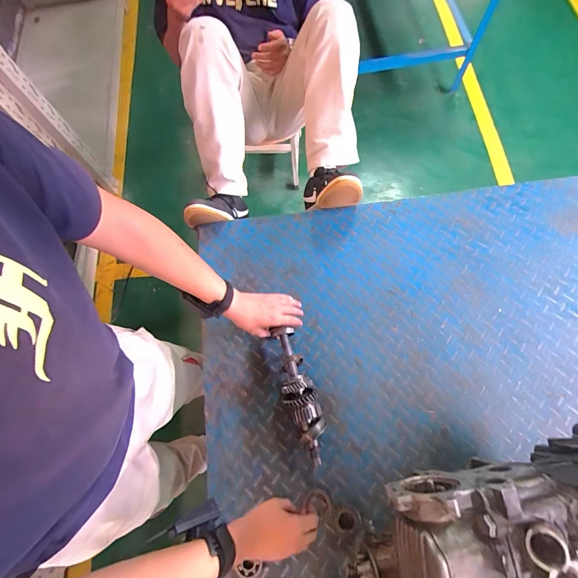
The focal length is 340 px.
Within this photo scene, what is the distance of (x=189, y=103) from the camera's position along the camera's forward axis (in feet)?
2.981

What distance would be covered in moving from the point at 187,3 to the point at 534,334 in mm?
1238

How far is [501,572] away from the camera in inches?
13.91

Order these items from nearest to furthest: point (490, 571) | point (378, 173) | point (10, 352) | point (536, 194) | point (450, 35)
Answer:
point (10, 352) → point (490, 571) → point (536, 194) → point (378, 173) → point (450, 35)

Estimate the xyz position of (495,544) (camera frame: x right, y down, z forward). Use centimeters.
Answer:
(21.9, 27.1, 35.9)

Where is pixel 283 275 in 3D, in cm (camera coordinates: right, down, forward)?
(-1.3, -3.4, 84.6)

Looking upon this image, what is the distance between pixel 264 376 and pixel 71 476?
1.536 ft

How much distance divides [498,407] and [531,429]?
7.4 cm

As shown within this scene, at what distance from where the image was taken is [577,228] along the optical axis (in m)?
0.856

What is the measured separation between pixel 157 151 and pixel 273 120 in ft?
4.187

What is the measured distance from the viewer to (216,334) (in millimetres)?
816

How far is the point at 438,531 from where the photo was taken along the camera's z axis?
37.7 centimetres

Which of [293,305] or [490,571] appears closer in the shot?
[490,571]

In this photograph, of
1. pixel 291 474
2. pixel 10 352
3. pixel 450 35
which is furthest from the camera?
pixel 450 35

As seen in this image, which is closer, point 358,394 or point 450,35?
point 358,394

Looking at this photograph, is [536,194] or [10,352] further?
[536,194]

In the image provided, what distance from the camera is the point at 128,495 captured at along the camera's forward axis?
621mm

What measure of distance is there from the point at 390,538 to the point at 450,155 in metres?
1.713

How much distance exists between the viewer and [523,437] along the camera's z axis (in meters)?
0.712

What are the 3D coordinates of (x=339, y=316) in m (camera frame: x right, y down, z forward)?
(0.121, 0.065, 0.808)

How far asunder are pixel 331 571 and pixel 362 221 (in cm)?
76.1

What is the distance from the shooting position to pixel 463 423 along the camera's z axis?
2.376 feet

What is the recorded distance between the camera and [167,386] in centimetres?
71.6
